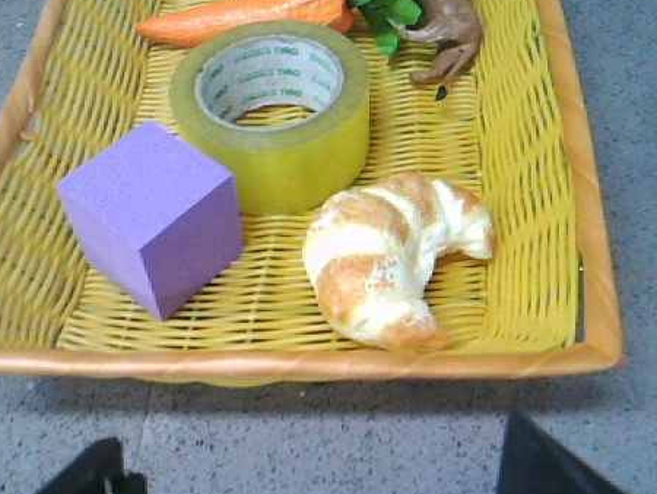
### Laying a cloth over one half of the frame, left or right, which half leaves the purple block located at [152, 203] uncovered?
right

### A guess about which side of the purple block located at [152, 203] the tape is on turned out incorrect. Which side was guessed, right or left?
left

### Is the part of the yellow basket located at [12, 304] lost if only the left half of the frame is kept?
no

